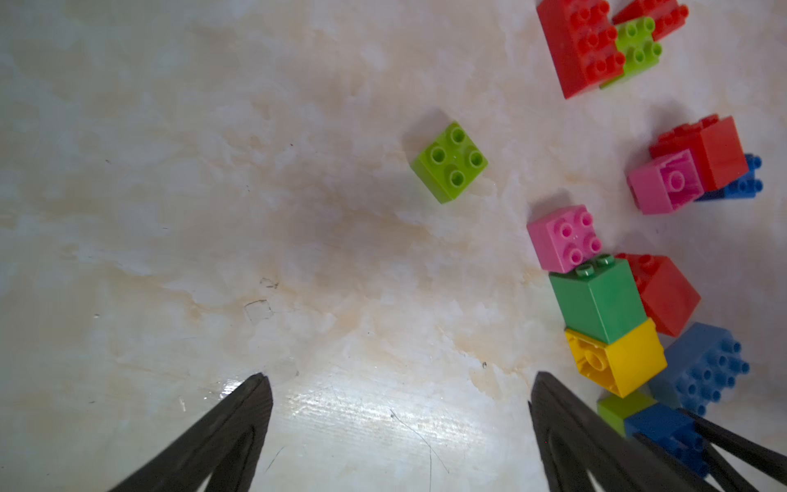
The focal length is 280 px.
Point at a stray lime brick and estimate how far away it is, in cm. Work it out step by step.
Position in the image: (635, 43)
Edge pixels: (618, 29), (635, 74)
Apparent size = √((635 - 618)² + (74 - 29)²) = 48 px
Physical size ≈ 3.0 cm
Depth = focal length × physical size / apparent size = 280 × 3.0 / 48 = 17.5 cm
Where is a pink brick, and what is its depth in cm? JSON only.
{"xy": [564, 238], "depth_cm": 16.7}
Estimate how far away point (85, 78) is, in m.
0.14
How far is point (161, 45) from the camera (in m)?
0.14
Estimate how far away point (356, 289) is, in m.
0.16
